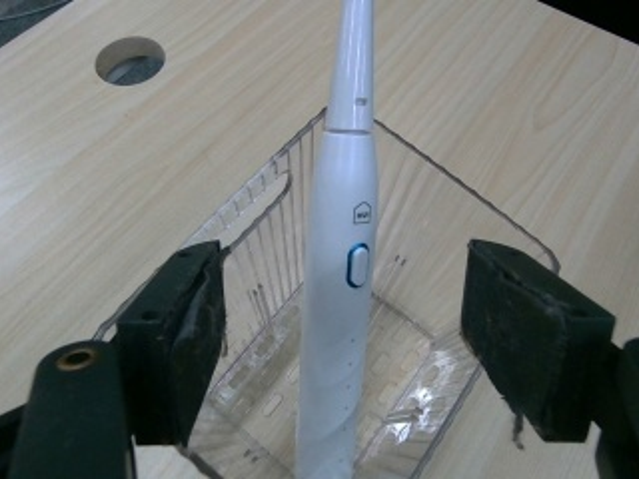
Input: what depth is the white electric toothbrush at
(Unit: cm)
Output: 14.1 cm
